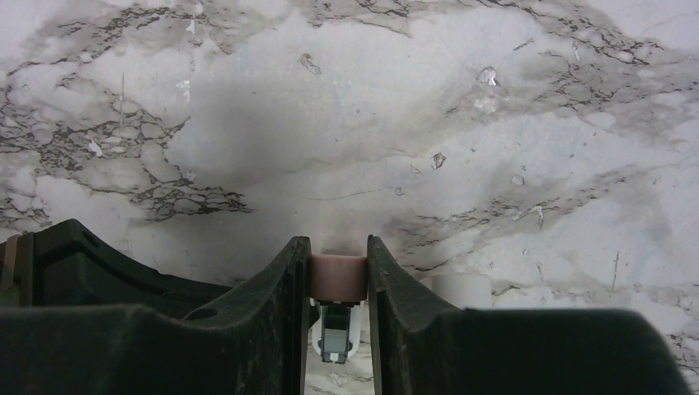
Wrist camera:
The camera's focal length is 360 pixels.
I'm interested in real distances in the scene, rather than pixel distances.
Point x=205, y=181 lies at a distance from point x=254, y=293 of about 4.9 inches.
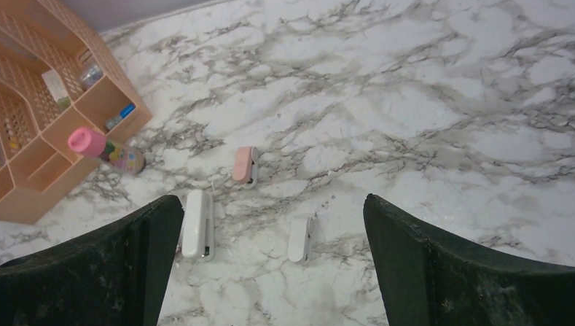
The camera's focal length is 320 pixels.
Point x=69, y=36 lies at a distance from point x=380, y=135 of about 27.6 inches.
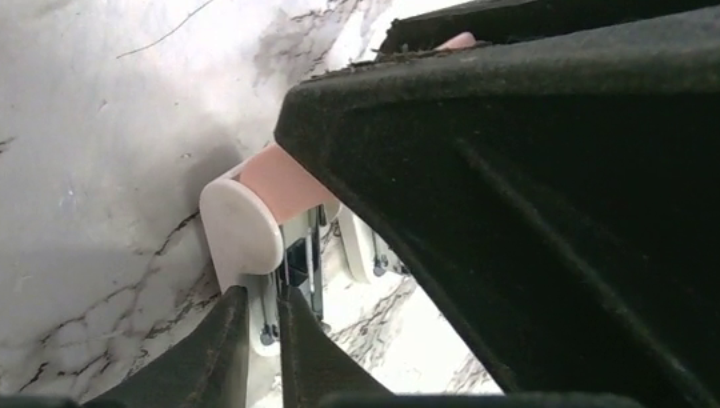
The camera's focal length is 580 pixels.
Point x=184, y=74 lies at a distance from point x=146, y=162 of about 1.0 inches.
